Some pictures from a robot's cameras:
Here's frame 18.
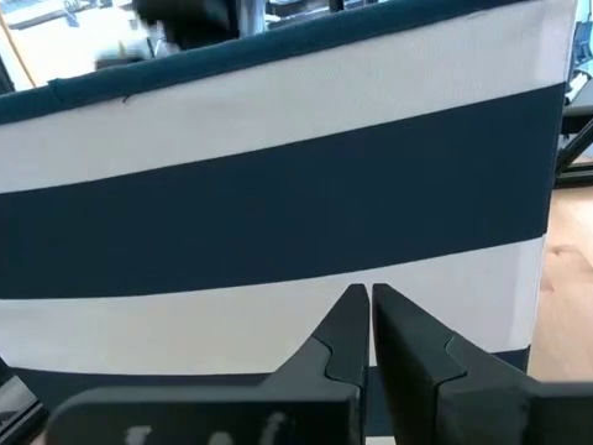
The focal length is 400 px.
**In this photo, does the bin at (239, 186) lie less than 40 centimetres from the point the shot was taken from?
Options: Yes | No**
Yes

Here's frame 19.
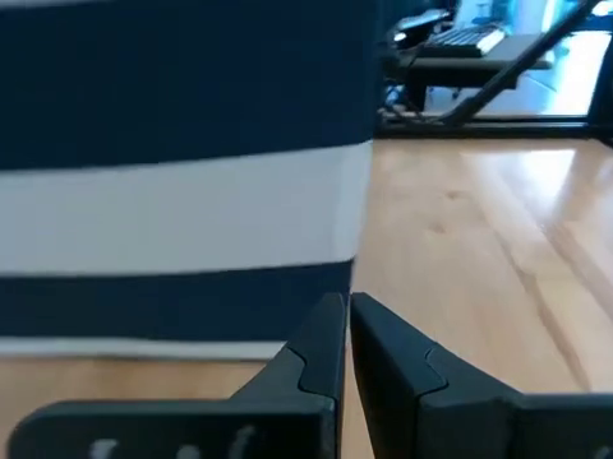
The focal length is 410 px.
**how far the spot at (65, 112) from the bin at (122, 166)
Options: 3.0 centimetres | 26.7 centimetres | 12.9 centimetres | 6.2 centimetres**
3.0 centimetres

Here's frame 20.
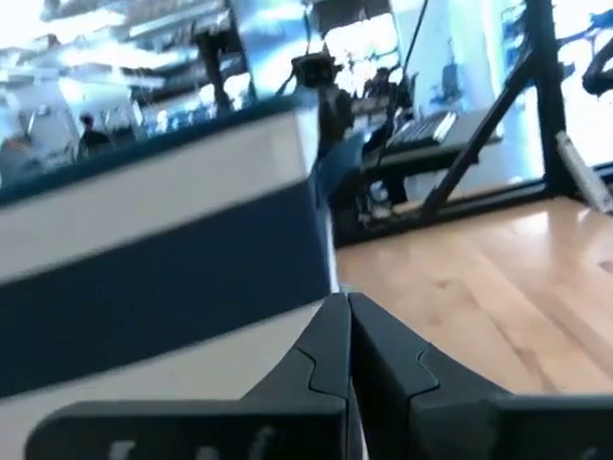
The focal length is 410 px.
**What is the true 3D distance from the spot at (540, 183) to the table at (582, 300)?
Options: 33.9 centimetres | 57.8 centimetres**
33.9 centimetres

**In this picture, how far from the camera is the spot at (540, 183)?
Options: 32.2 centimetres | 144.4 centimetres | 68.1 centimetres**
68.1 centimetres

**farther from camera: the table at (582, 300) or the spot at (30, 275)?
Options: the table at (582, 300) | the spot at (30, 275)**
the table at (582, 300)

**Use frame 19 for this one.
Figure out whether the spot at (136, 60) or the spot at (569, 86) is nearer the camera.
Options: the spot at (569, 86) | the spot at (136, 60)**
the spot at (136, 60)

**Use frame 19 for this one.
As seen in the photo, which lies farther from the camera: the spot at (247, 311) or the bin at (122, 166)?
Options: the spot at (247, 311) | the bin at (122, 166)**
the spot at (247, 311)

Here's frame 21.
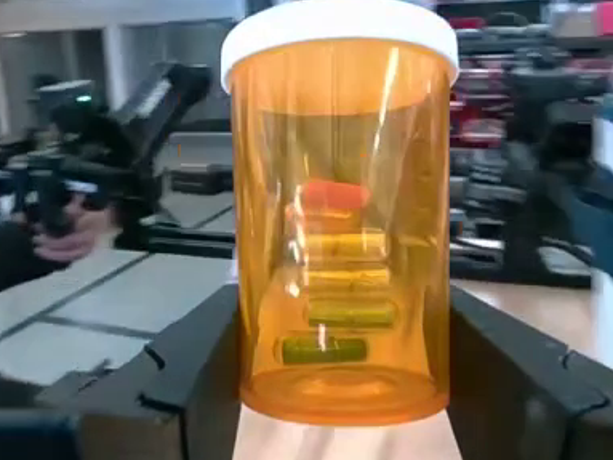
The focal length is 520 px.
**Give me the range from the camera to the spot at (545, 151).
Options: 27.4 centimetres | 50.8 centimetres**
50.8 centimetres

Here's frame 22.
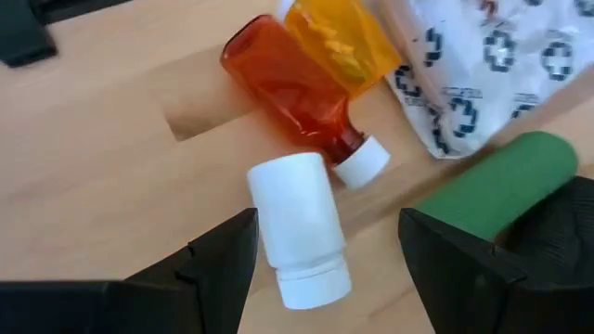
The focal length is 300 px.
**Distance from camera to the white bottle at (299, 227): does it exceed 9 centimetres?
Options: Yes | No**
Yes

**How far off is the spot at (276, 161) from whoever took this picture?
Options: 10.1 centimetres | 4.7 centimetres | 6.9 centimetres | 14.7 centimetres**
14.7 centimetres

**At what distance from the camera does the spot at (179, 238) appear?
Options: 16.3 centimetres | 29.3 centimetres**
16.3 centimetres

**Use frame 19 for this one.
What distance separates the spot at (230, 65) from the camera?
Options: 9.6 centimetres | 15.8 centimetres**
15.8 centimetres

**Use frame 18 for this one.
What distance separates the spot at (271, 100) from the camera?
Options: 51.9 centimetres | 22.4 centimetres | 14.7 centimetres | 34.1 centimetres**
14.7 centimetres

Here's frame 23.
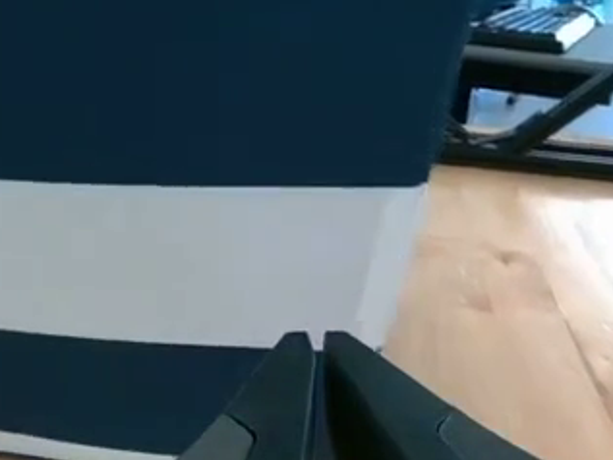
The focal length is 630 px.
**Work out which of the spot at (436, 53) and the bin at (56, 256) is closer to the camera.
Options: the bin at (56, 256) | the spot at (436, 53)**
the spot at (436, 53)

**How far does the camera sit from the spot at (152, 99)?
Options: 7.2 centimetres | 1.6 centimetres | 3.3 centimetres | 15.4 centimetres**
15.4 centimetres

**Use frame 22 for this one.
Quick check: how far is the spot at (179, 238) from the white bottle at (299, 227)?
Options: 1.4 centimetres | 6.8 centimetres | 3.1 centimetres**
6.8 centimetres

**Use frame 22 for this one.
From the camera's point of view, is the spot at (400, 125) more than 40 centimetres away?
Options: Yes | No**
No

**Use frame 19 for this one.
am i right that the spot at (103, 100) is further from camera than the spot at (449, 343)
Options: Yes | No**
No

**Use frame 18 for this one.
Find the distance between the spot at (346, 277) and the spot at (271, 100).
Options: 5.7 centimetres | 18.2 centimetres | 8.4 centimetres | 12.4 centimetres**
8.4 centimetres

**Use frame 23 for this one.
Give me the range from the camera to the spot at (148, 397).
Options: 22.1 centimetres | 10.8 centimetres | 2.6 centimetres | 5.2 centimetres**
22.1 centimetres

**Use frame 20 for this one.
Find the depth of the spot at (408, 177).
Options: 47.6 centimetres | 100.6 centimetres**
100.6 centimetres

